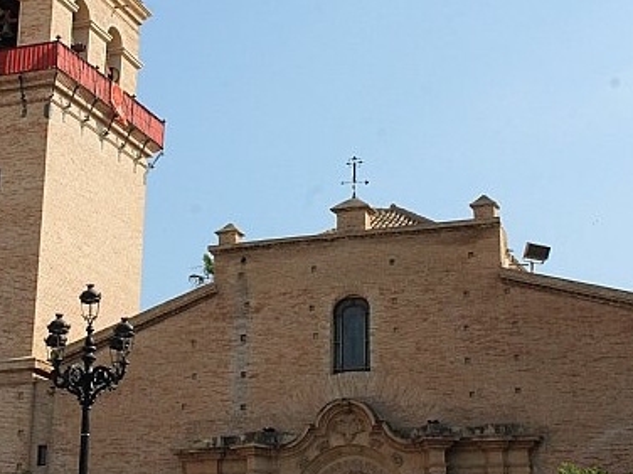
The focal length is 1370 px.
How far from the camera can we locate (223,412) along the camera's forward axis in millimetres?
30681

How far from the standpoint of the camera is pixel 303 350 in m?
30.5

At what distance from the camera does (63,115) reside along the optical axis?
3439cm

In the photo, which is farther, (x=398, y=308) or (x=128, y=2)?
(x=128, y=2)

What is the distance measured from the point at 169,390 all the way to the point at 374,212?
6.48 m

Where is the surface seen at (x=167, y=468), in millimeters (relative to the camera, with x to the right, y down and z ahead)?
(-3320, 5153, 30643)

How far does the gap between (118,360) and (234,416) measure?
10822mm

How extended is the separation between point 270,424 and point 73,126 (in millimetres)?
9818

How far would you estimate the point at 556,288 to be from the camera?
94.1 ft

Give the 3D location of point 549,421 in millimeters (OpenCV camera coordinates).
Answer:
(4720, 3731, 28051)

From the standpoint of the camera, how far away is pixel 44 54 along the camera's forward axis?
33.9m

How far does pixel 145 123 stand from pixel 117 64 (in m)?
1.93

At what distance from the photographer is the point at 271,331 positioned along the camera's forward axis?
30900 millimetres

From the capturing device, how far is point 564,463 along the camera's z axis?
27582 millimetres

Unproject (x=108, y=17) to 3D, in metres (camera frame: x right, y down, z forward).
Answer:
(-5.83, -6.15, 38.12)

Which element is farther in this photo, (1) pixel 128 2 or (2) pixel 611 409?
(1) pixel 128 2

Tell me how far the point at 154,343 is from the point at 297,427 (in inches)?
164

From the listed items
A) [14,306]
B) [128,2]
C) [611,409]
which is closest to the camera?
[611,409]

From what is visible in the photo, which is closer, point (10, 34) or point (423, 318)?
point (423, 318)

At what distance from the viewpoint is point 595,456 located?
27.4 meters

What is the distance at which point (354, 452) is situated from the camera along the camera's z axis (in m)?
29.2

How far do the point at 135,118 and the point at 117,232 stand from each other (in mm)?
3380

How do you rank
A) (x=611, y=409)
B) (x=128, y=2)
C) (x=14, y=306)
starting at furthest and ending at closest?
1. (x=128, y=2)
2. (x=14, y=306)
3. (x=611, y=409)
